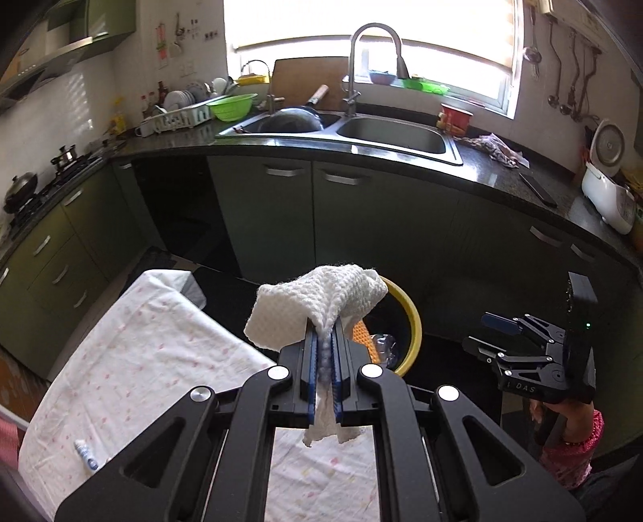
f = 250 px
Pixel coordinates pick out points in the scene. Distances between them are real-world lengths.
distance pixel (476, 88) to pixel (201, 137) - 1190 millimeters
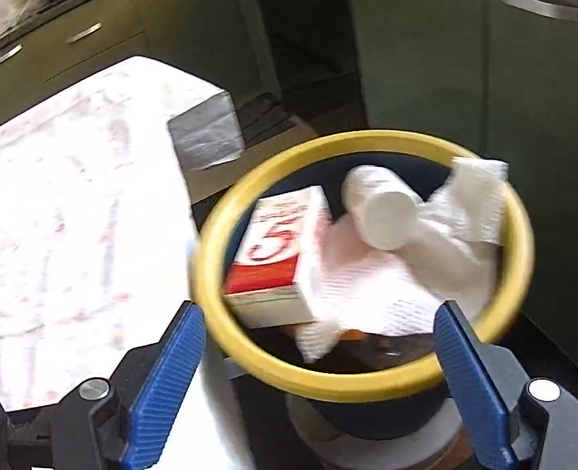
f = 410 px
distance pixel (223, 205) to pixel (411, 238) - 147 millimeters
